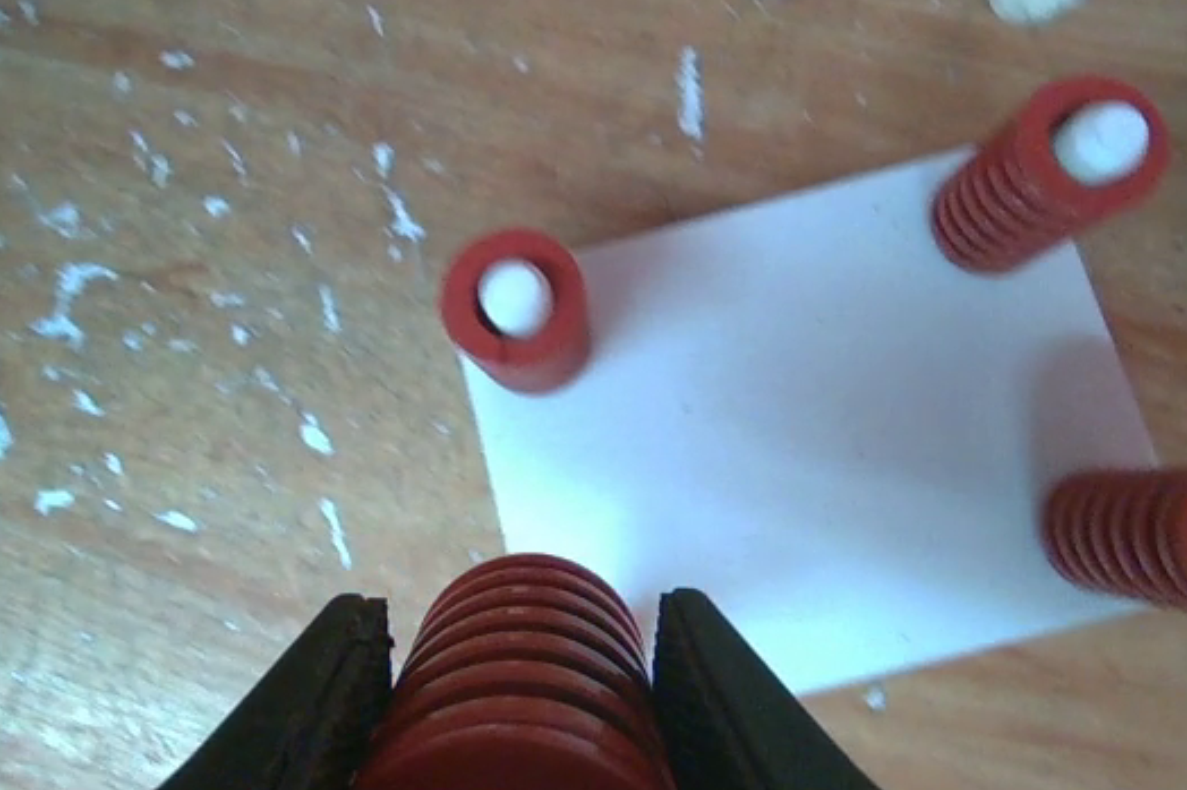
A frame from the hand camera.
Can you tell whether the large red spring at (1009, 204) is broader than 1 centimetre?
Answer:
Yes.
Actual length of the large red spring at (1009, 204), please. A rough figure will do. Write numbers in words.
Answer:
Five centimetres.
